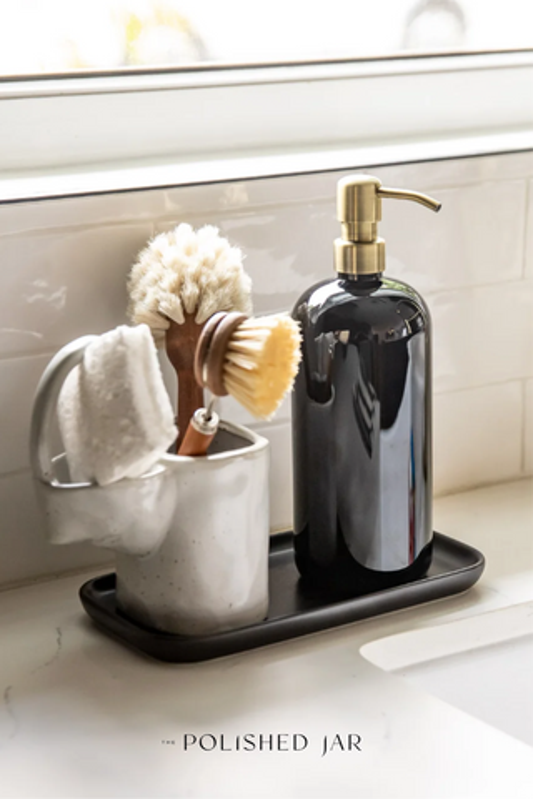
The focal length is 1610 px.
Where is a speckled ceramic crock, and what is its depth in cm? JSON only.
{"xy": [167, 523], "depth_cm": 80.3}
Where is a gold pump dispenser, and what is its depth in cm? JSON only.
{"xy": [365, 222], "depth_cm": 84.6}
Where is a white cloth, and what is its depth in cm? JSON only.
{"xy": [115, 408], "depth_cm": 77.2}
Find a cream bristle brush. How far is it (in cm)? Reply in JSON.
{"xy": [187, 298], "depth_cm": 85.0}
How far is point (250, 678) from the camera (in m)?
0.81
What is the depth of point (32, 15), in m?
0.96
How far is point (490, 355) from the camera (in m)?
1.06
